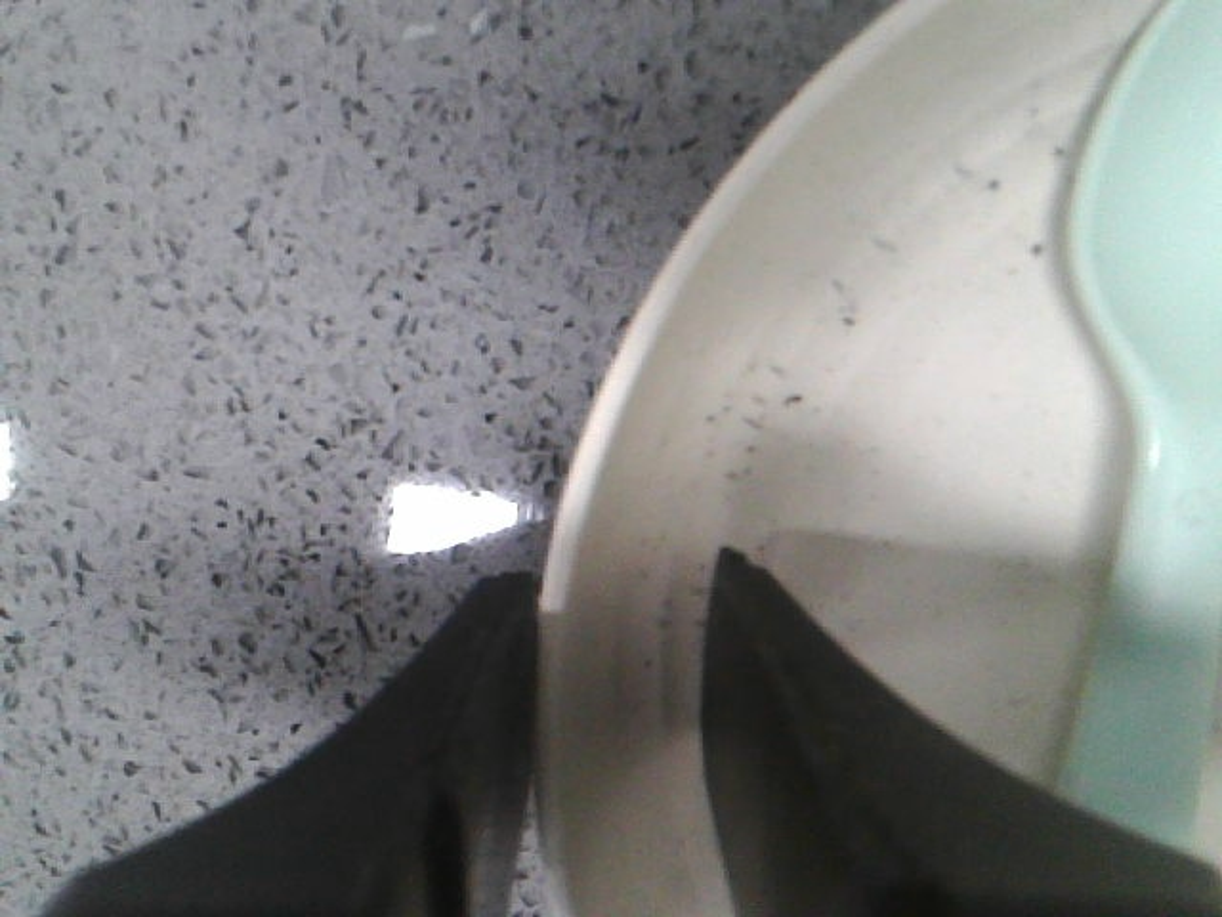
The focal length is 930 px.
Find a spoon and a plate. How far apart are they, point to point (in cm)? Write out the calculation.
Spoon: pixel (1148, 182), depth ≈ 12.0 cm
Plate: pixel (860, 392), depth ≈ 12.7 cm
Offset across the image ≈ 4.3 cm
Depth offset = 12.7 − 12.0 = 0.7 cm
Distance = √(offset across the image² + depth offset²) = √(4.3² + 0.7²) = 4.4 cm
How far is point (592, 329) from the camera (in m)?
0.13
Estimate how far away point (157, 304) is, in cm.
13.7
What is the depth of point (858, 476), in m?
0.13
